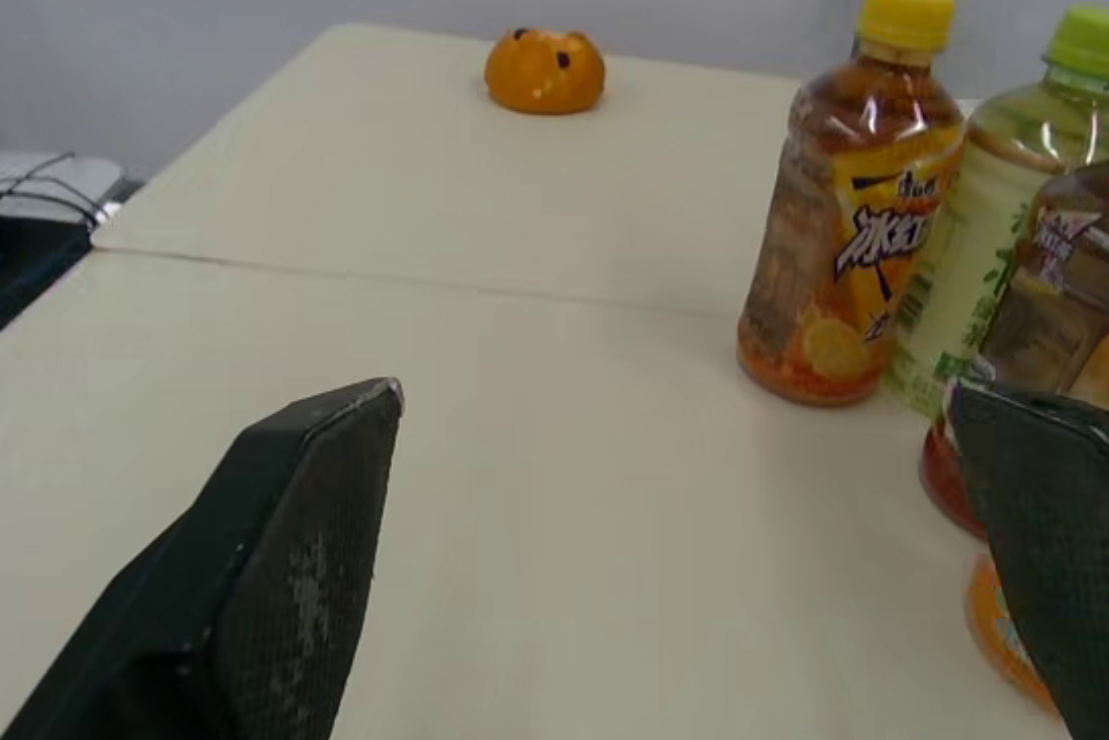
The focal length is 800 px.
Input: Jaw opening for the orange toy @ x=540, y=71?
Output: 6.1 cm
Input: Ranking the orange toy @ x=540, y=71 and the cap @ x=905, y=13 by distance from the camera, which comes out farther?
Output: the orange toy
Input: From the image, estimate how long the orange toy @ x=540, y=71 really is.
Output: 9.3 cm
